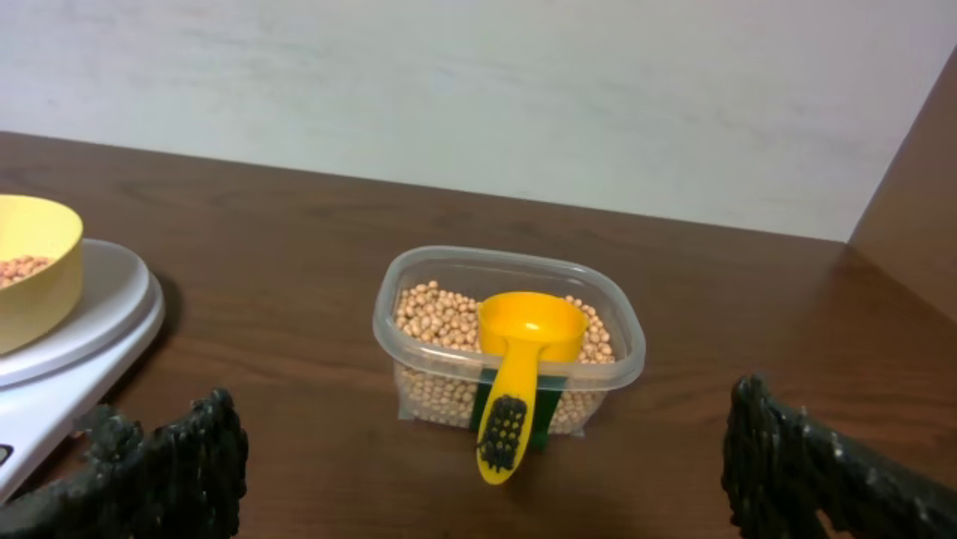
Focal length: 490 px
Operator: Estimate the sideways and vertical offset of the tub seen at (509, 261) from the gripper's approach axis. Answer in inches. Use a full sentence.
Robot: The gripper should go 0.9 inches to the right and 2.7 inches down.
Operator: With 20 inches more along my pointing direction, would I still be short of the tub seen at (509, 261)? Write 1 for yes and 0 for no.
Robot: 0
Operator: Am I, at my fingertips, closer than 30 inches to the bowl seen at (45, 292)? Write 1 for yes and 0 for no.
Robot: 1
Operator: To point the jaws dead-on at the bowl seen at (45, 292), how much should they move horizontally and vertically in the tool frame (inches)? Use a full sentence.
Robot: The gripper should go 8.8 inches to the left and 1.8 inches down.
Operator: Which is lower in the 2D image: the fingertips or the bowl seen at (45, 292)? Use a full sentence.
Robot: In the 2D image, the fingertips appear lower than the bowl seen at (45, 292).
